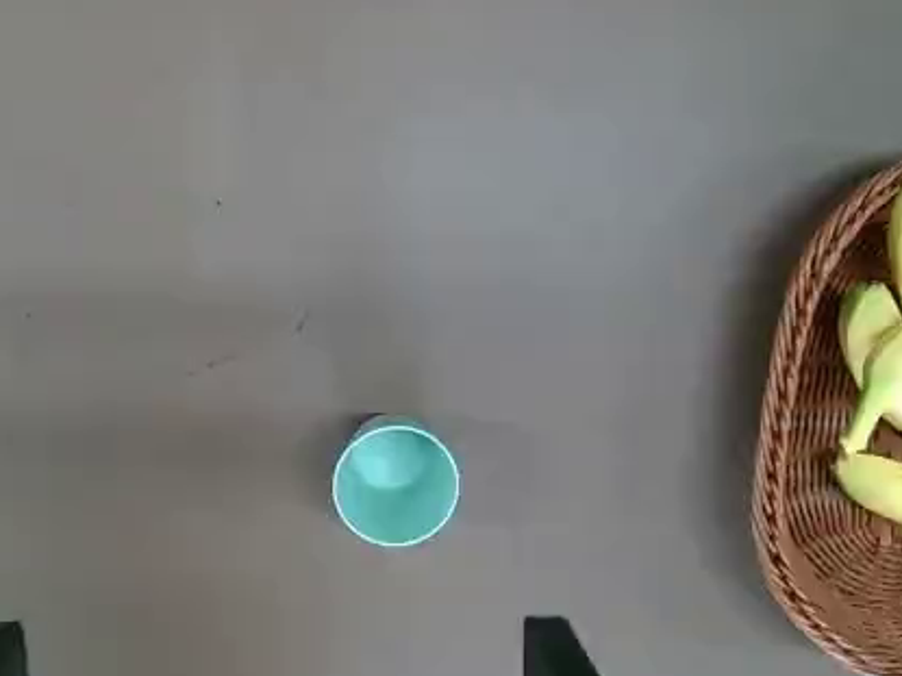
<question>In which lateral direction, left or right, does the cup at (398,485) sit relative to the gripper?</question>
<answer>Right.</answer>
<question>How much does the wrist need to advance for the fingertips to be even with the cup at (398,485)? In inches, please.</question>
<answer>About 16.6 in.</answer>
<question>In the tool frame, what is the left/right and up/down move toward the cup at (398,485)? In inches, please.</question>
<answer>2.2 in to the right; 4.1 in down.</answer>
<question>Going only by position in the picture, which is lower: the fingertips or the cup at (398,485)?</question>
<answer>The fingertips.</answer>
